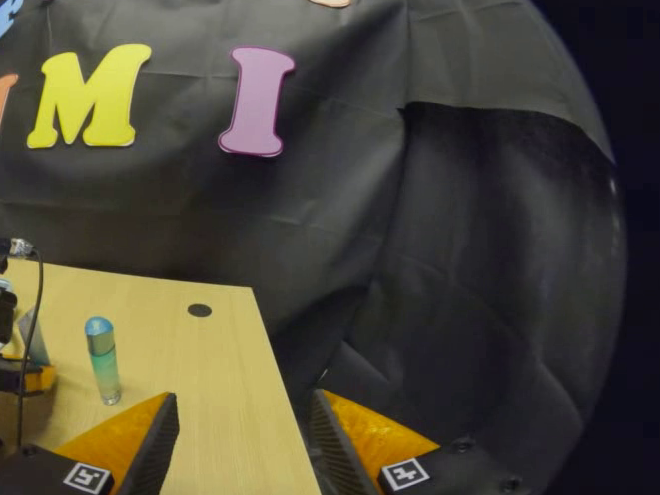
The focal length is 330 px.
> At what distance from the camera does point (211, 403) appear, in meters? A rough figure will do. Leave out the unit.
0.39
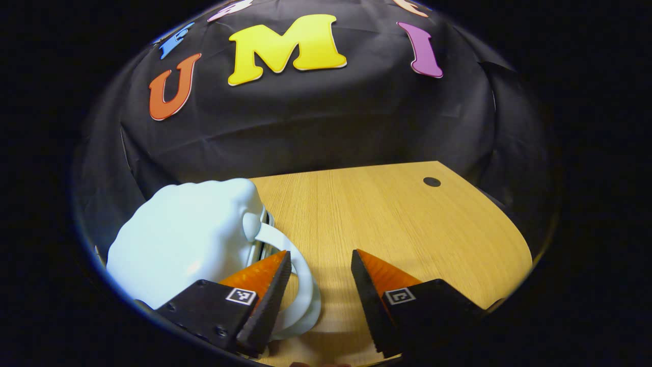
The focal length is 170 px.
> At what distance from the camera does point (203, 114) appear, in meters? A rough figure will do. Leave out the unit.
0.36
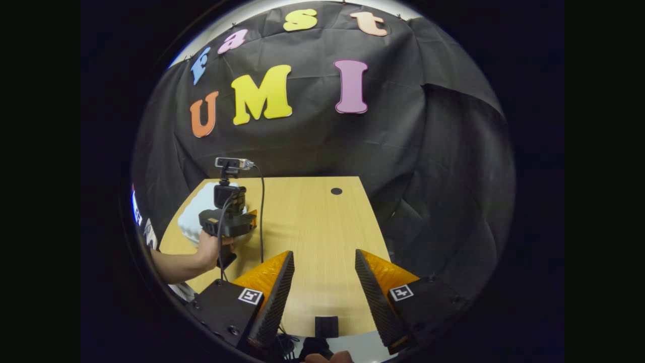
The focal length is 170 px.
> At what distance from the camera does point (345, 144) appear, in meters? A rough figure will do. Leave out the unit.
0.79
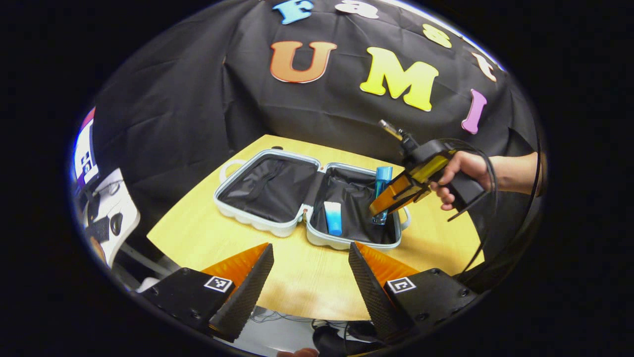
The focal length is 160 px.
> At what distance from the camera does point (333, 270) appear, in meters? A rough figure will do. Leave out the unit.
0.29
